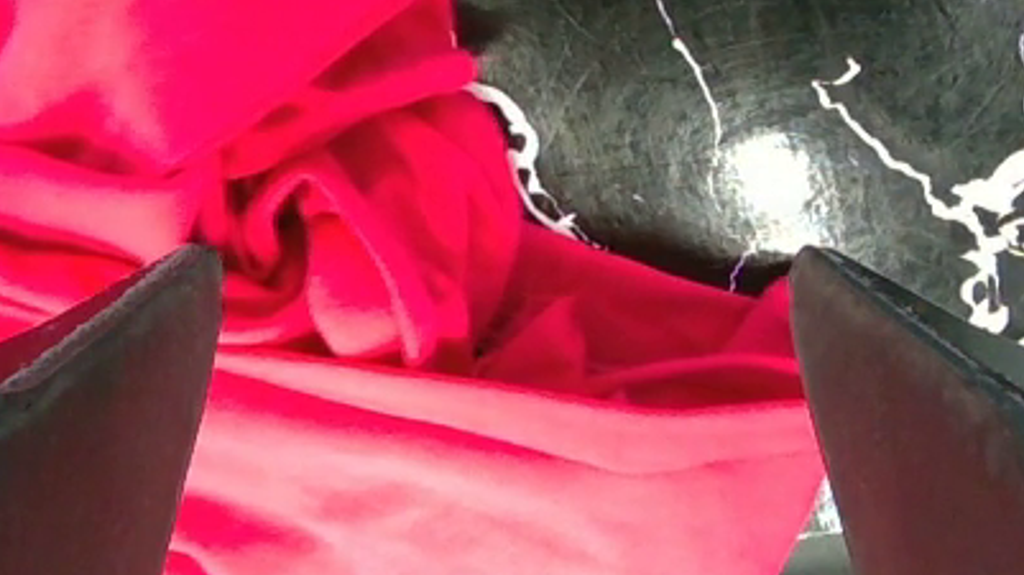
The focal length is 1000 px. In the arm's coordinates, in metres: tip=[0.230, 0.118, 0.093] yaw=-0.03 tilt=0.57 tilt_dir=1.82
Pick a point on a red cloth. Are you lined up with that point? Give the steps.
Red cloth: at (506, 471)
Where the gripper would land: (571, 112)
Error right in the image ≈ -0.007 m
Error up in the image ≈ -0.063 m
Image right, in the arm's axes = (cos(yaw), sin(yaw)) = (cos(-0.03), sin(-0.03)) = (1.000, -0.030)
Image up, in the arm's axes = (-sin(yaw), cos(yaw)) = (0.030, 1.000)
Move = error right × image right + error up × image up = -0.007 × (1.000, -0.030) + (-0.063) × (0.030, 1.000) = (-0.009, -0.063) m
Goal = tip + move = (0.230, 0.118) + (-0.009, -0.063) = (0.221, 0.055) m
Distance to move = √((-0.009)² + (-0.063)²) = 0.064 m
Lined up (within 0.02 m)? 0.064 ≥ 0.02, so no
